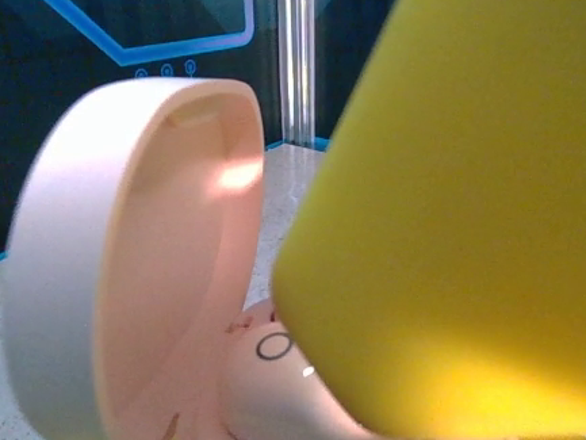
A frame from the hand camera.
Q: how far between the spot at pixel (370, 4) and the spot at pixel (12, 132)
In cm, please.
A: Roughly 46.4 cm.
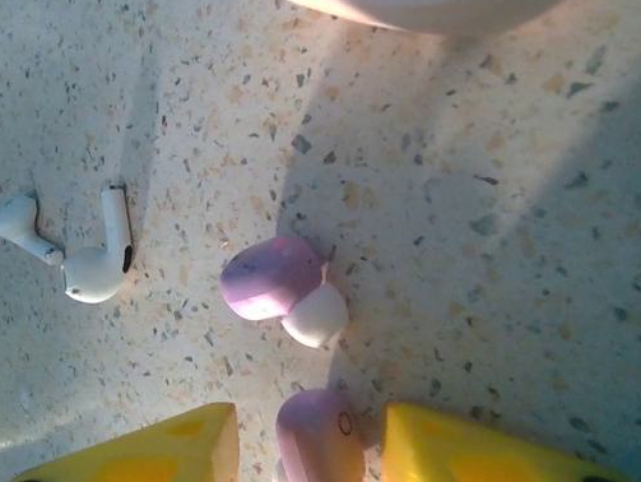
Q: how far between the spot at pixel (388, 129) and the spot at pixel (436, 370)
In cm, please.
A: Roughly 4.4 cm.
